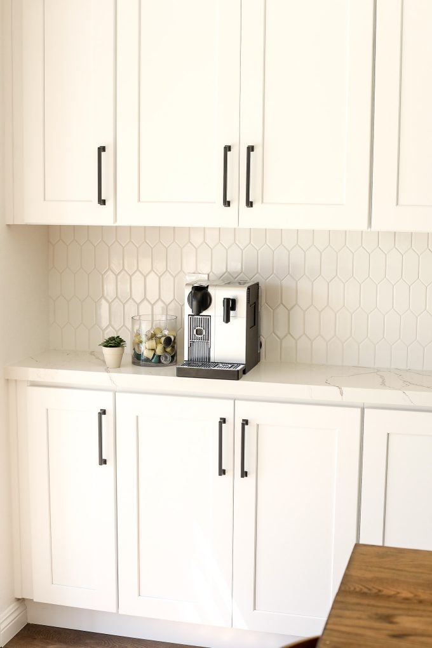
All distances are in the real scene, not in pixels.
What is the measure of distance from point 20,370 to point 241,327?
0.78m

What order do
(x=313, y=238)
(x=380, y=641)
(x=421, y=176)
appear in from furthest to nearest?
(x=313, y=238) > (x=421, y=176) > (x=380, y=641)

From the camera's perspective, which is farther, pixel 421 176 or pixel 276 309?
pixel 276 309

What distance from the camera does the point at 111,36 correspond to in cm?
247

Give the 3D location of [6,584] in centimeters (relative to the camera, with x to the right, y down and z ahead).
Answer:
(-75, 92, 267)

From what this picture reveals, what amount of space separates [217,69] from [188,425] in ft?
3.80

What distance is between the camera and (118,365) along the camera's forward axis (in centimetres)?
263

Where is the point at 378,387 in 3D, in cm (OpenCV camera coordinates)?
(51, 20, 236)

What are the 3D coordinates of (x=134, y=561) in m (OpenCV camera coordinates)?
(-0.28, 0.82, 2.60)

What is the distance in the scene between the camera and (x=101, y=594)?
8.70 feet

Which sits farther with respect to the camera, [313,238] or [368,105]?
[313,238]

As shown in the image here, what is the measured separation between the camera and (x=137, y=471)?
101 inches

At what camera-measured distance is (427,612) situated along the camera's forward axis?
1156 mm

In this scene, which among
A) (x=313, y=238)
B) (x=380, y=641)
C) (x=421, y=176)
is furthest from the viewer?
(x=313, y=238)

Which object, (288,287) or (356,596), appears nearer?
(356,596)

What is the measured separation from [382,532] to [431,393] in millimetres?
473

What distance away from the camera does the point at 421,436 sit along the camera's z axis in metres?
2.32

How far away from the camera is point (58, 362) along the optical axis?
2.72 m

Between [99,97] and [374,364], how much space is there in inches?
52.5

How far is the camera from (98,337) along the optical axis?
9.71 feet

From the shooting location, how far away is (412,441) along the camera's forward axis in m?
2.33

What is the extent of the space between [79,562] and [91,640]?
1.03ft

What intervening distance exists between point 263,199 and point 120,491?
110cm
